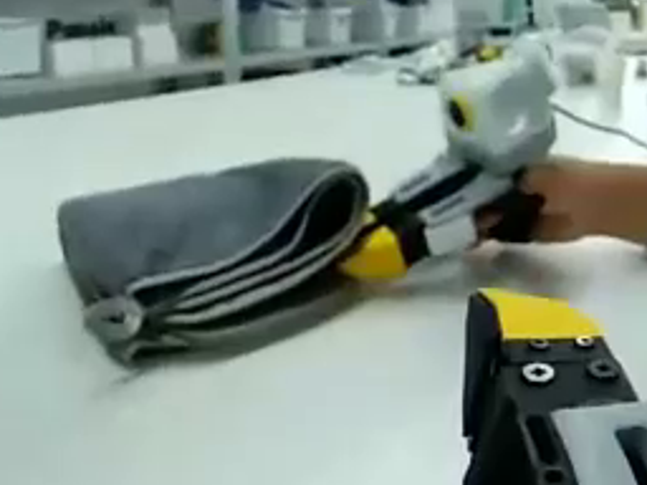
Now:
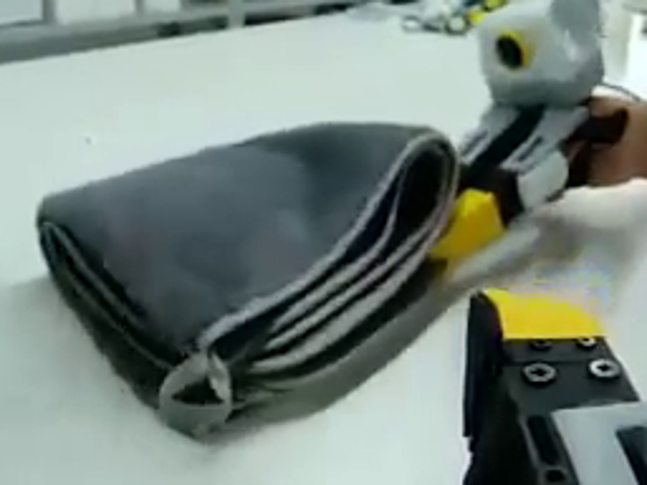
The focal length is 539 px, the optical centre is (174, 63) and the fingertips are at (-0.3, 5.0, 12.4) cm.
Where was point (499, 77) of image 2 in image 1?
[453, 133]
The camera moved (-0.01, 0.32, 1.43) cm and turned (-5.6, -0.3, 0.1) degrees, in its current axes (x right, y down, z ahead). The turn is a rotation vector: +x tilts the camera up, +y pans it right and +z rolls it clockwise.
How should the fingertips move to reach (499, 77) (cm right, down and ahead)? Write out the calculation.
Same point in image 1: (453, 133)
Lens distortion: too large to triangulate
Estimated depth ≈ 29.3 cm
Right of the camera ≈ 20.3 cm
Down from the camera ≈ 0.8 cm
From the fingertips = (right, down, depth) − fingertips = (20.3, 0.8, 29.3) − (-0.3, 5.0, 12.4) = (20.6, -4.2, 16.9) cm
Between the fingers? no
